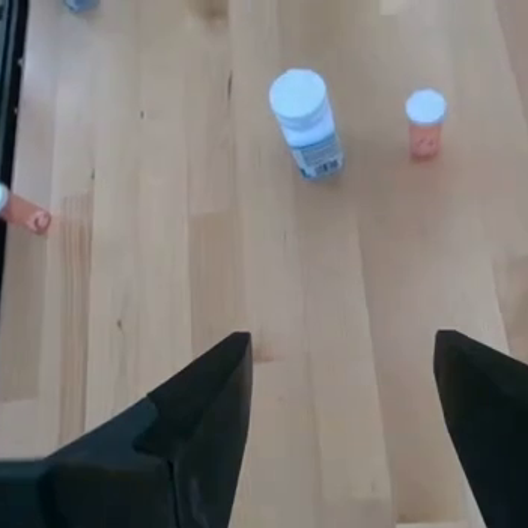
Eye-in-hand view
**Would you mind estimating how wide the white-capped bottle located at x=297, y=91 is? Use inches.**
1.4 in

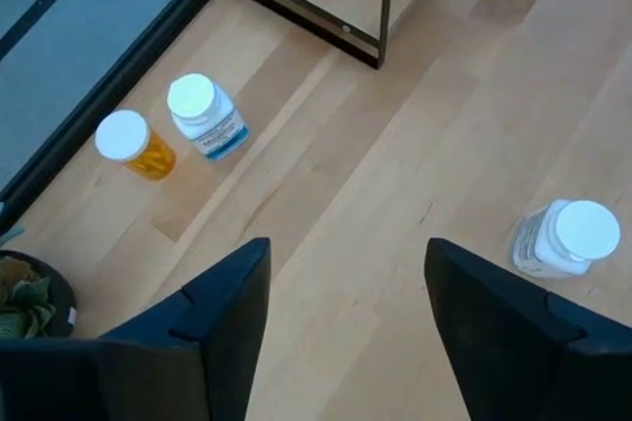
**Would you mind estimating how wide the white cap located at x=120, y=140 is? Use inches.**
1.8 in

